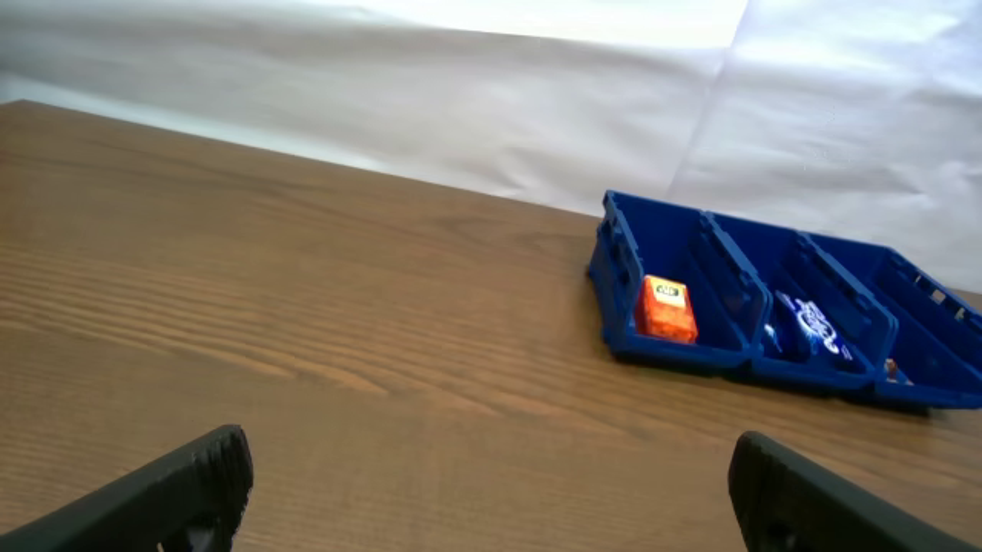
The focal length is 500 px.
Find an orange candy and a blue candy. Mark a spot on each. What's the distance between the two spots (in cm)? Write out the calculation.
Orange candy: pixel (666, 307), depth ~ 38.4 cm
Blue candy: pixel (806, 325), depth ~ 38.9 cm
Difference in the image plane ~ 11.4 cm
Depth difference = 38.9 - 38.4 = 0.5 cm
Distance = sqrt(difference in the image plane**2 + depth difference**2) = sqrt(11.4**2 + 0.5**2) = 11.4 cm
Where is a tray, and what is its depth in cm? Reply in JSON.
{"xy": [617, 292], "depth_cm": 39.6}
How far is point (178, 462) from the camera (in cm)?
8.1
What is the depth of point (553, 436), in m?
0.316
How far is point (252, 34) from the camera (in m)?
0.550
